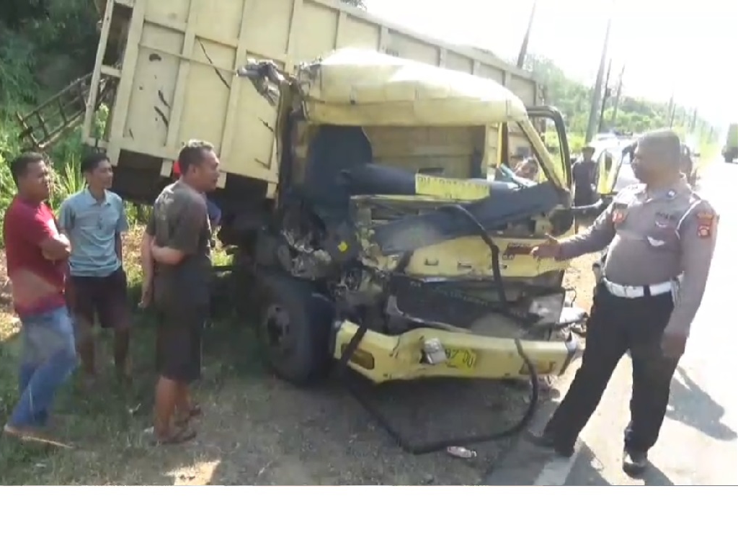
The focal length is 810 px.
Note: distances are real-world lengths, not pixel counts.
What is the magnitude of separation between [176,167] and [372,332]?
3.30 feet

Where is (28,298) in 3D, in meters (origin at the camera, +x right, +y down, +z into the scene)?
(-1.07, 0.07, 2.55)

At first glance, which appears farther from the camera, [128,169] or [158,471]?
[128,169]

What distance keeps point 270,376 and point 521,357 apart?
1.00 metres

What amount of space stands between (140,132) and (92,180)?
1.97ft

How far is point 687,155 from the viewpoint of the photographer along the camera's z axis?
2645mm

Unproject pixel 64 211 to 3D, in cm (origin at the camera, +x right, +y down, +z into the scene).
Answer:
(-106, -23, 282)

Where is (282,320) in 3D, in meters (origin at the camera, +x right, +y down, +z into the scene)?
(-0.35, 0.17, 3.24)

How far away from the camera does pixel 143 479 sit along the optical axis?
263 centimetres

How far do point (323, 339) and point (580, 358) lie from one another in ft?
3.12

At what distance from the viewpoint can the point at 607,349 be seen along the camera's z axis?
109 inches

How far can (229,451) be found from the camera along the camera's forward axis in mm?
2743

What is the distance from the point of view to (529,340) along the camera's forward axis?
2.89 meters

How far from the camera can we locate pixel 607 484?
2.83 metres

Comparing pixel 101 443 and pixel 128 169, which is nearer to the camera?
pixel 101 443

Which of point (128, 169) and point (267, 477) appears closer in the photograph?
point (267, 477)

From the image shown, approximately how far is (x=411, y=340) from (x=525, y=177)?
0.92m

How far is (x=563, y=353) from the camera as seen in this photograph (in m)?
2.87

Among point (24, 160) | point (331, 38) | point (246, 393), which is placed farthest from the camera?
point (331, 38)

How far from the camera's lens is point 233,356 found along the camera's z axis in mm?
3301

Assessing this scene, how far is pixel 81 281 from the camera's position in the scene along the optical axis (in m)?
2.95

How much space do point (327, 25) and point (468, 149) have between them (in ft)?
3.09

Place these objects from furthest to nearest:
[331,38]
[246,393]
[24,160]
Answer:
[331,38] → [246,393] → [24,160]
